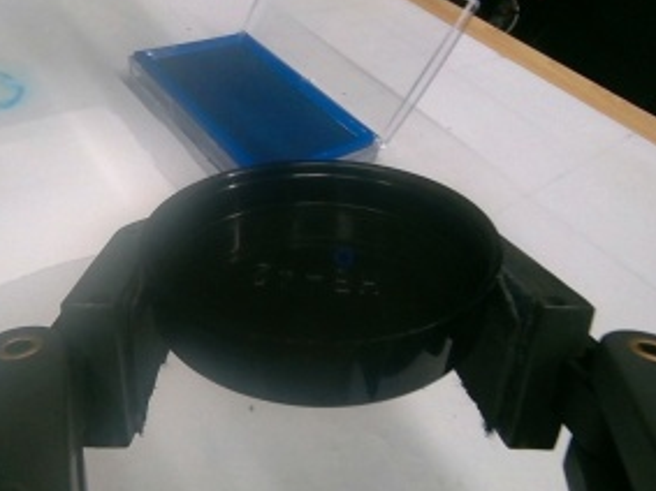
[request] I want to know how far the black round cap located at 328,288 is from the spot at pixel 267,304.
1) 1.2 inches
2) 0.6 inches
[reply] 2) 0.6 inches
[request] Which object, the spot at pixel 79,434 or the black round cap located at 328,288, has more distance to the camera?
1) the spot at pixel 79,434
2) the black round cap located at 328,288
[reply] 2) the black round cap located at 328,288
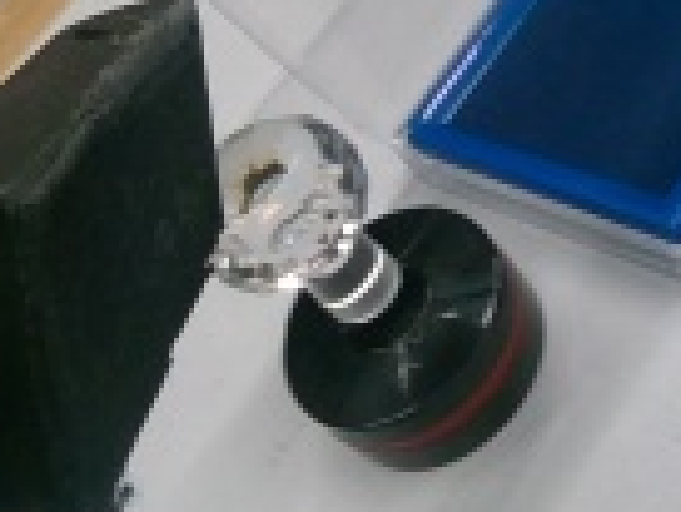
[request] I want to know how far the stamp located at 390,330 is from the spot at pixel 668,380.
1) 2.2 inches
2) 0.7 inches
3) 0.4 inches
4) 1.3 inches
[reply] 1) 2.2 inches
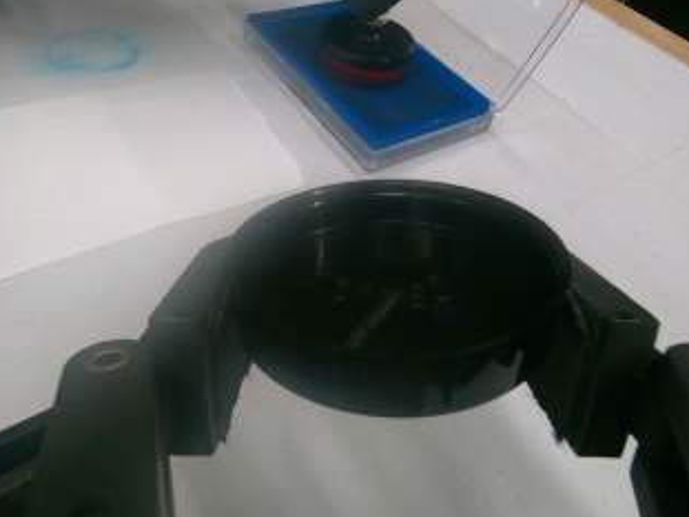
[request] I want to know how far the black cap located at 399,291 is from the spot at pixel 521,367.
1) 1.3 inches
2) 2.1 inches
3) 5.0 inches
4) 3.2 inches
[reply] 1) 1.3 inches
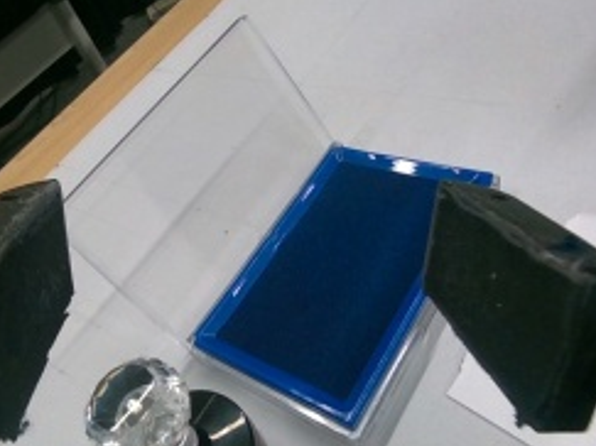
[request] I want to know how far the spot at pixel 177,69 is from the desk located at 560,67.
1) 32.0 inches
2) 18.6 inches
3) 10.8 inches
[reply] 3) 10.8 inches
